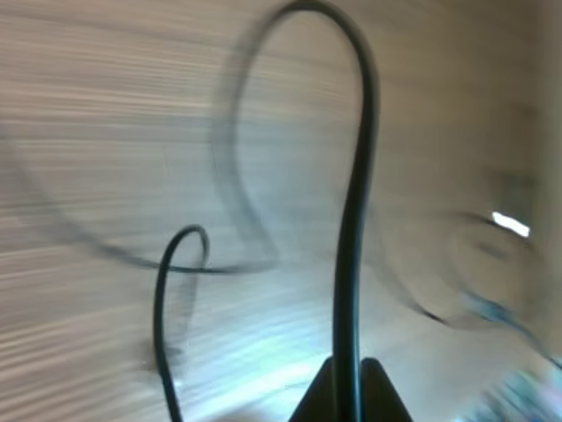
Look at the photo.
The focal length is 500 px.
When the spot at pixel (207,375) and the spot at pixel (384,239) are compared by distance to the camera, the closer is the spot at pixel (207,375).
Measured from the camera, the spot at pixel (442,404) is 0.601 meters away.
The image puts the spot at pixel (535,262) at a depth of 0.726 meters.
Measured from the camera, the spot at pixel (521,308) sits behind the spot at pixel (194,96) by 0.345 meters.
